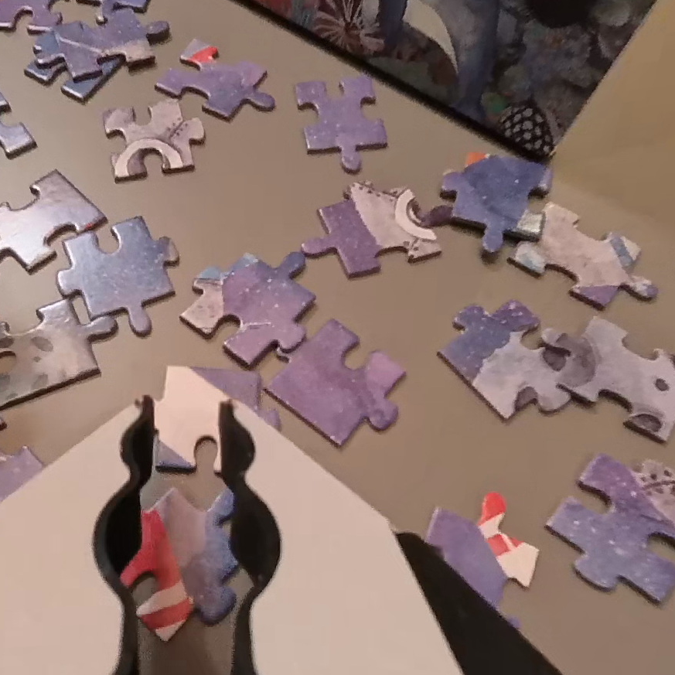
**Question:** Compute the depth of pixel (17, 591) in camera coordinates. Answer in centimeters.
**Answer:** approx. 7.0 cm

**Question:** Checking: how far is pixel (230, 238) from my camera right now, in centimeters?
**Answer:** approx. 20.6 cm

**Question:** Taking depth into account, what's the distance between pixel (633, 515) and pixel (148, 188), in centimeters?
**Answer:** approx. 17.2 cm

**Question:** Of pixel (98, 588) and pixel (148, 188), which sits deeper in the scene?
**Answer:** pixel (148, 188)

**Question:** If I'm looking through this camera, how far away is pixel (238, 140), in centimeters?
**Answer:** approx. 22.8 cm

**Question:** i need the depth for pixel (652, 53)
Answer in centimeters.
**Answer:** approx. 27.9 cm

